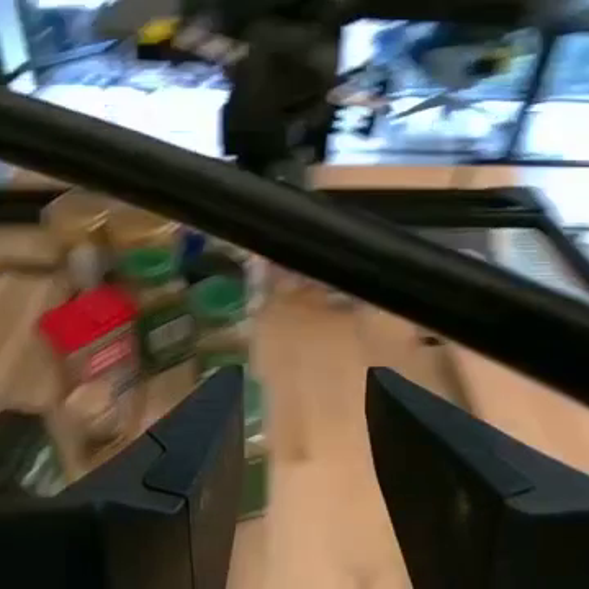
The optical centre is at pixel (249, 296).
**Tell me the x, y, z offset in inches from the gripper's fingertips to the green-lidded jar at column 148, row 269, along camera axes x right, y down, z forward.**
(-3.8, -1.6, 11.7)

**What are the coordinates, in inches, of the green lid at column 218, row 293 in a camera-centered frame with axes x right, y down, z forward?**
(-1.2, -0.1, 15.1)

